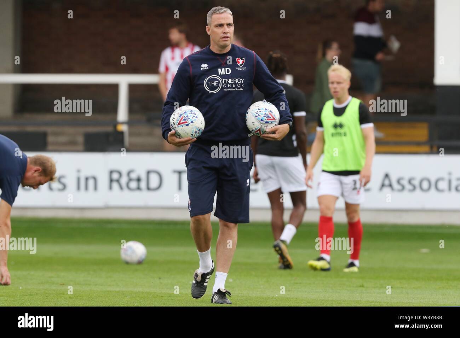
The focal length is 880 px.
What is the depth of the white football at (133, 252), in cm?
1043.0
